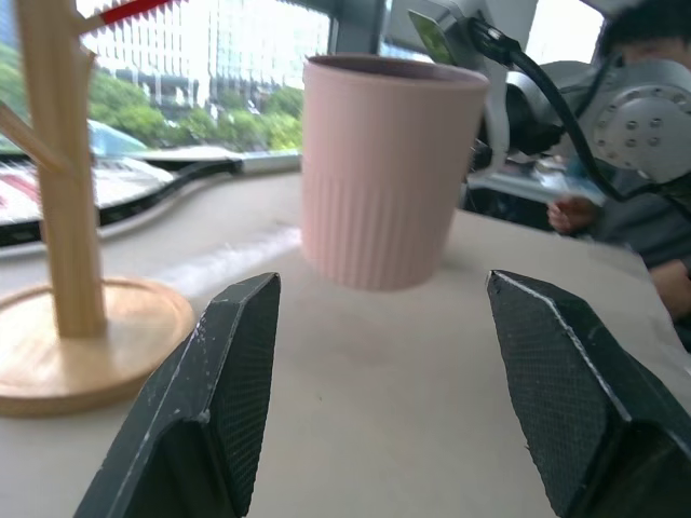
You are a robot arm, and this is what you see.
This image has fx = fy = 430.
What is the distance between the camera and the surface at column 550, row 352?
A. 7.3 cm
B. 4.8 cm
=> A
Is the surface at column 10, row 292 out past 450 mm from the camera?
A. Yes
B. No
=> B
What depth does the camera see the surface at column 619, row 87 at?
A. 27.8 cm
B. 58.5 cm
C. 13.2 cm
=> A
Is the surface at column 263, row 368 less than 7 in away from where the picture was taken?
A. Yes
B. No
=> A
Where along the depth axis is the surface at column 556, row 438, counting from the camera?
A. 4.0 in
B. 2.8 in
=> B
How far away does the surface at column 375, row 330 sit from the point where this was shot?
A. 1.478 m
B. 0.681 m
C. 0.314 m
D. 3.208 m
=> C
